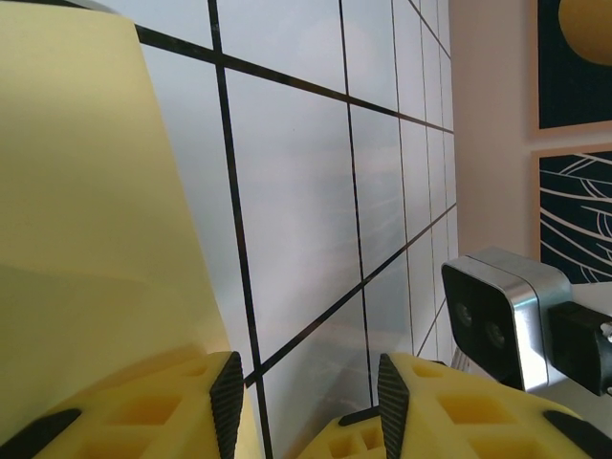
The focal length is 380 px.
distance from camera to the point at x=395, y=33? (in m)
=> 0.277 meters
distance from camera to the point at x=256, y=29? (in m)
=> 0.128 meters
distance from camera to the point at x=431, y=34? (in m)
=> 0.399 meters
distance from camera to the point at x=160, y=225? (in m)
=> 0.092 meters
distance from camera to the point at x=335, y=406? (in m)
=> 0.179 meters
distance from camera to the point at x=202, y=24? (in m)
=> 0.105 meters
